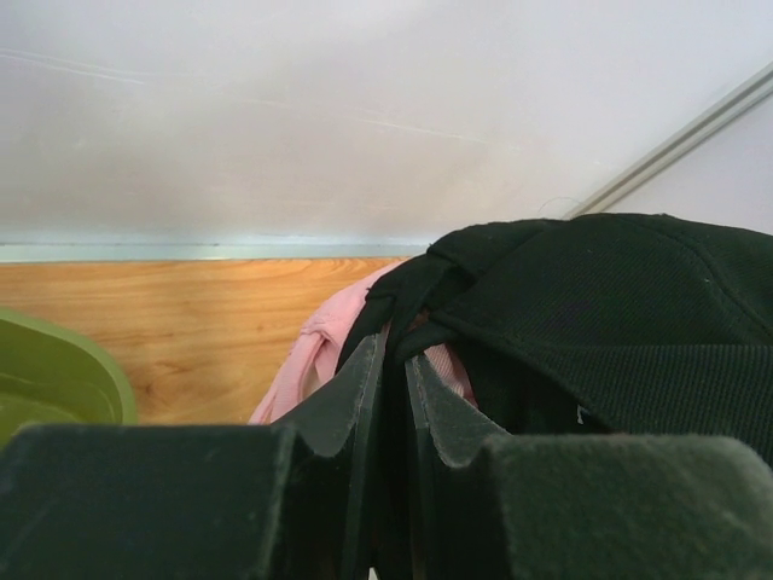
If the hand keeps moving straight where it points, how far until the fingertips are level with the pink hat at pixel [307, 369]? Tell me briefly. 0.2 in forward.
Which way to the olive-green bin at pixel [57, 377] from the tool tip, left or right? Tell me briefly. The olive-green bin at pixel [57, 377]? left.
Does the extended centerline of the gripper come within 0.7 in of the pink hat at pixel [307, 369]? No
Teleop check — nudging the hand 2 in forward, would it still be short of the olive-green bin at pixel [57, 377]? Yes
